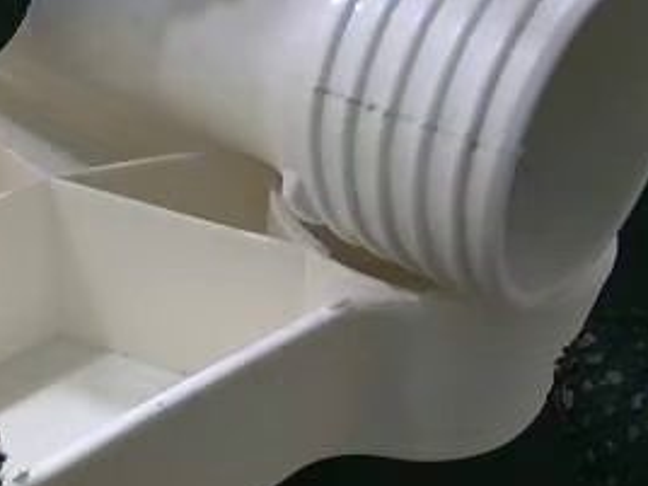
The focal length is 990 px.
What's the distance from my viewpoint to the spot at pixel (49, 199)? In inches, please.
6.5 inches

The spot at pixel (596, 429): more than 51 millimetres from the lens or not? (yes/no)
yes

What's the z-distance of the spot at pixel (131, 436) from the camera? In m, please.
0.111 metres

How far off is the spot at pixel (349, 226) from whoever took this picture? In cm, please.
14.4 centimetres

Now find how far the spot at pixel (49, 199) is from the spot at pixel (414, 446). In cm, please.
7.4 centimetres

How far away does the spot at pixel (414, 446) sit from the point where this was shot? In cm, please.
16.2 centimetres

